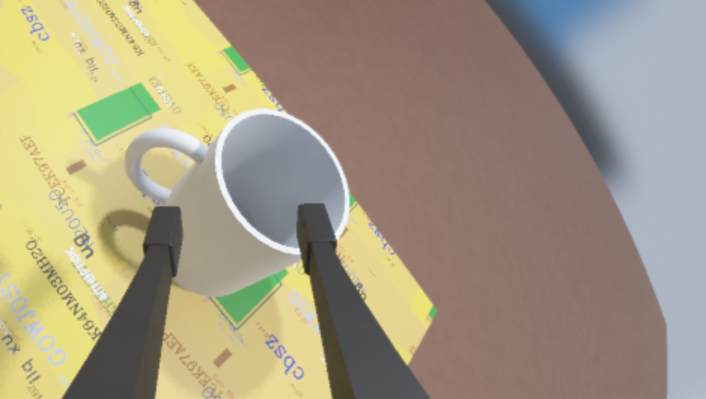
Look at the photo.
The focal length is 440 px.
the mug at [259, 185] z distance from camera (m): 0.297
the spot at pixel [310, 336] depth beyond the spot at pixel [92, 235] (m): 0.082
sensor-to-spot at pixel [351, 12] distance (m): 2.050
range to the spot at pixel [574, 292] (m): 2.565
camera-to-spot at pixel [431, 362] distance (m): 1.440
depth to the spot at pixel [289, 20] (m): 1.681
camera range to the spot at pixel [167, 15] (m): 0.344
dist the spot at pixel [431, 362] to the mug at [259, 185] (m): 1.318
